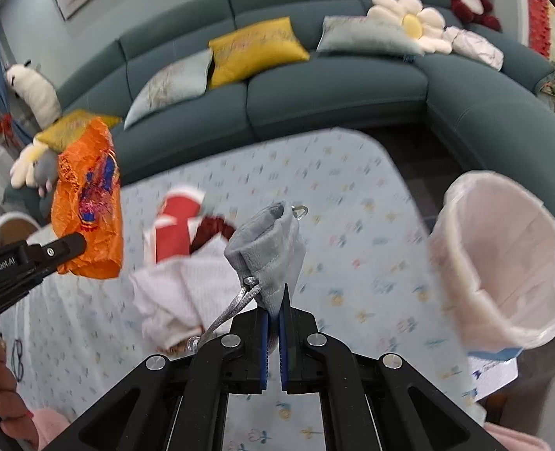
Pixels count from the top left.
farther item, the surface at (x=229, y=418) vs the surface at (x=133, y=319)	The surface at (x=133, y=319).
est. distance the surface at (x=429, y=118) to the surface at (x=229, y=418)	1043 millimetres.
the surface at (x=108, y=233) depth	143 millimetres.
range to the surface at (x=176, y=345)	232 millimetres.
depth to the surface at (x=405, y=61)	736 millimetres.
the surface at (x=429, y=118) depth from viewpoint	736 millimetres.
